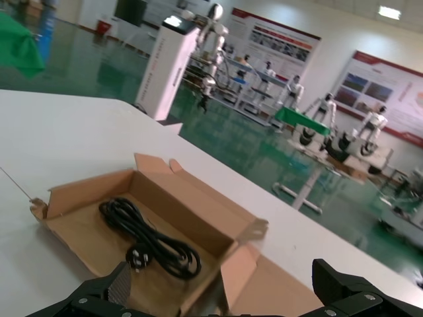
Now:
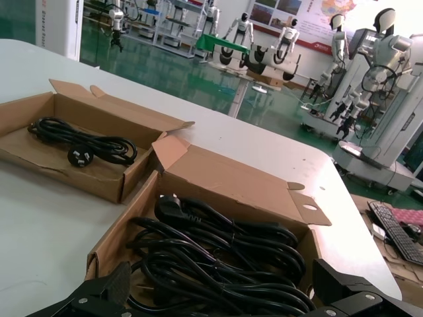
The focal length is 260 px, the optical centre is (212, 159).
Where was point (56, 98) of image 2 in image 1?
[134, 176]
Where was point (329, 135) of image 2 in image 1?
[416, 242]
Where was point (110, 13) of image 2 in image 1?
[204, 80]
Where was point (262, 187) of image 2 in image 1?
out of view
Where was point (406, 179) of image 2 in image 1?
out of view
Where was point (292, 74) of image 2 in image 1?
[379, 169]
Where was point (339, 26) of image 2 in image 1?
out of view
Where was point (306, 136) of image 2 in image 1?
[384, 236]
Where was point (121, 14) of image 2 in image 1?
[213, 82]
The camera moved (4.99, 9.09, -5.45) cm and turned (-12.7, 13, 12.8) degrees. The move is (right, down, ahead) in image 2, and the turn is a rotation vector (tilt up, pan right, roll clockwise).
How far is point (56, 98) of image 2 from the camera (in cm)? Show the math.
Same point in image 1: (134, 176)
Lens distortion: small
With the camera's turn undone = (134, 176) rotated by (12.7, -13, -12.8) degrees = (64, 143)
Disparity in y = 143 - 98 = 45 px
Pixels from centre = 143 - 159 = -16 px
Depth = (focal length × move down - pixels from centre × move ahead) / disparity = (260 × 9.09 - (-16) × (-5.45)) / 45 = (2363.4 - 87.2) / 45 = 2276.2 / 45 = 50.6 cm
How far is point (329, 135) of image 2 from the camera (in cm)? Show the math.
Same point in image 1: (416, 242)
Lens distortion: small
With the camera's turn undone = (416, 242) rotated by (12.7, -13, -12.8) degrees = (335, 142)
Disparity in y = 142 - 135 = 7 px, too small to triangulate
Depth ≈ 323.2 cm
